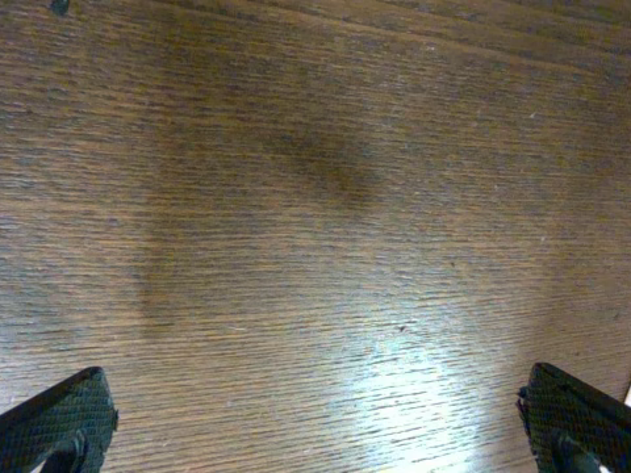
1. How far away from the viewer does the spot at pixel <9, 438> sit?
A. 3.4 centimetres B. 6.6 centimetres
B
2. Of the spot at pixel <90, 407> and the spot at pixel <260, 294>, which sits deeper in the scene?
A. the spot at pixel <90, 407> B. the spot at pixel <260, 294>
B
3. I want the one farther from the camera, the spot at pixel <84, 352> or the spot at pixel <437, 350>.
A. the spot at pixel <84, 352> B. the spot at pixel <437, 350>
B
